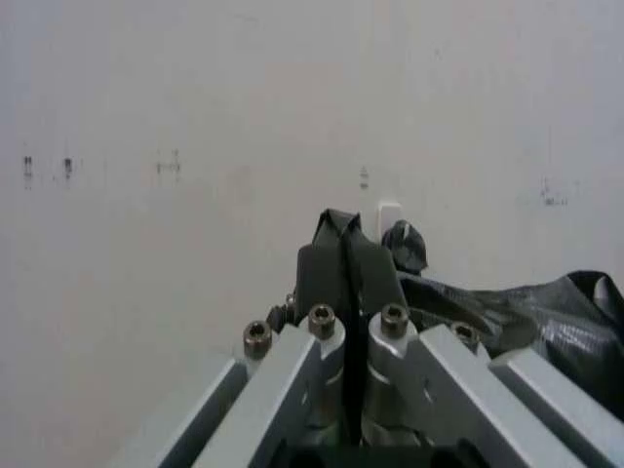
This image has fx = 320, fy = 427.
### Which is further off, point column 53, row 417 or point column 582, row 136?
point column 582, row 136

### Camera-to-point column 242, row 268 range? Roughly is fine.
39 cm

### Tell me how far into the scene point column 424, row 194 sits, measured from the camera. Roughly is fine.
55 cm

### is point column 290, row 108 nearer to camera compared to point column 125, row 288
no

### Check whether the distance from the camera to point column 33, row 316 is below 10 cm.
no

